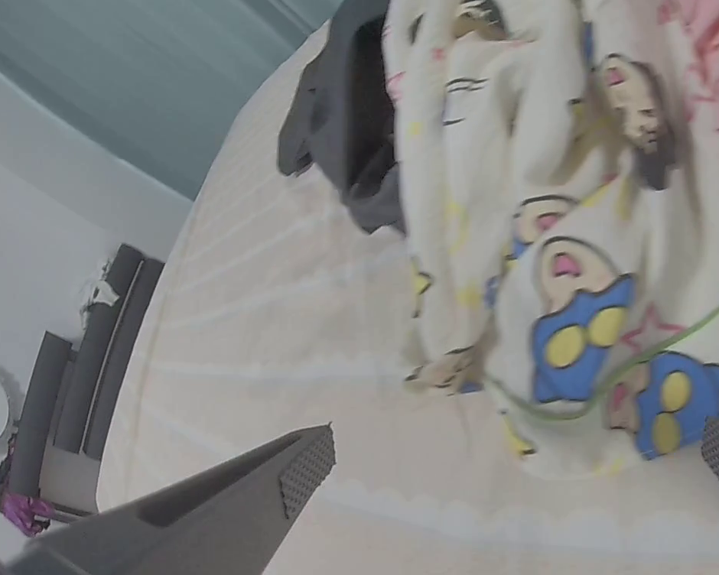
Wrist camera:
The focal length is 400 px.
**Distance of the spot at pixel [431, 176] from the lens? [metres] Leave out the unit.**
0.156

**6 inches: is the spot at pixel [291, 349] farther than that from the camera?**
yes

